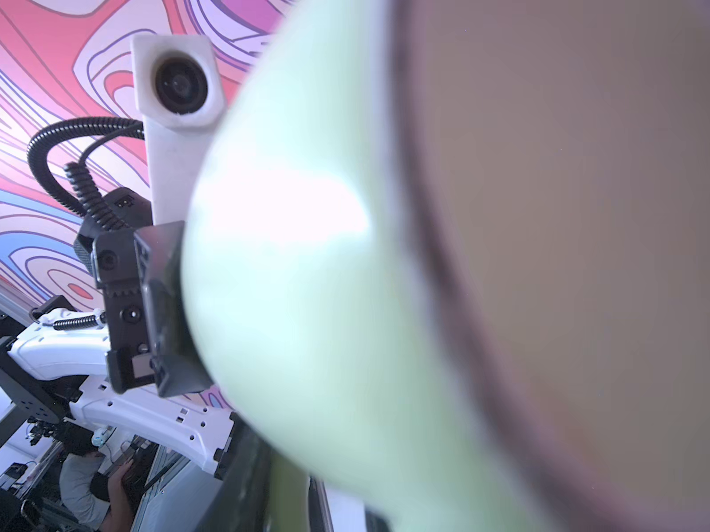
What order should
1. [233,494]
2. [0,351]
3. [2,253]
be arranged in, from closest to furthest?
[233,494], [0,351], [2,253]

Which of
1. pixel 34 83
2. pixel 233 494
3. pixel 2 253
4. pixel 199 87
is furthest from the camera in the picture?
pixel 2 253

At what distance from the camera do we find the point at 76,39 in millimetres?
439

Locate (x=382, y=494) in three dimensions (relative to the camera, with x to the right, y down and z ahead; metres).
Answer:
(0.006, 0.047, 0.068)

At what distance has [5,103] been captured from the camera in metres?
0.43

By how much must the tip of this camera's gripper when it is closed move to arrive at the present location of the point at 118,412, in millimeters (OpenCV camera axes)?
(-279, 122, 237)

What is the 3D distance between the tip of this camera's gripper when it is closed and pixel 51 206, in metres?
0.71

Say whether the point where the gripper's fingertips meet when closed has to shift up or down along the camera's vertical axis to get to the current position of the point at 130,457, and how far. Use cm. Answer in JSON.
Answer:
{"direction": "down", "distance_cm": 60.7}

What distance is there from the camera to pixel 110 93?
1.556 ft

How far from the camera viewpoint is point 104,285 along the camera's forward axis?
0.11 m

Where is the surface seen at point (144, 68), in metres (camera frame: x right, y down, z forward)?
(-0.084, -0.074, 0.107)

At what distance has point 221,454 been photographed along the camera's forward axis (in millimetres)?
351

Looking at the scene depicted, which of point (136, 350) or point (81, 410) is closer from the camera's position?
point (136, 350)

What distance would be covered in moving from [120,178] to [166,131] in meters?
0.55

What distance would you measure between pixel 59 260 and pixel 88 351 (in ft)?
1.39

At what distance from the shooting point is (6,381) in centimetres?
27.4

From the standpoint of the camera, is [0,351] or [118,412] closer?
[0,351]

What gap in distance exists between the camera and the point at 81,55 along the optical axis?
1.466ft

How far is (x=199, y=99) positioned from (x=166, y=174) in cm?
3.5

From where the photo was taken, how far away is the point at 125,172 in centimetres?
51.3

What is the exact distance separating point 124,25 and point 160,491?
96.3 cm

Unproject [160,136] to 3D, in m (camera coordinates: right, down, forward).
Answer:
(-0.086, -0.054, 0.120)

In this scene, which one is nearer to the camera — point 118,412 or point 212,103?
point 212,103

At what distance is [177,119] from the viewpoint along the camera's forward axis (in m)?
0.12

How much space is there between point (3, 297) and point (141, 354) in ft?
2.27

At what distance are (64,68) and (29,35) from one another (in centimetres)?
6.2

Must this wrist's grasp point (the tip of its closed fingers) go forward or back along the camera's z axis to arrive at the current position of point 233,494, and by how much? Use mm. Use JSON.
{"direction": "back", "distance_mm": 31}
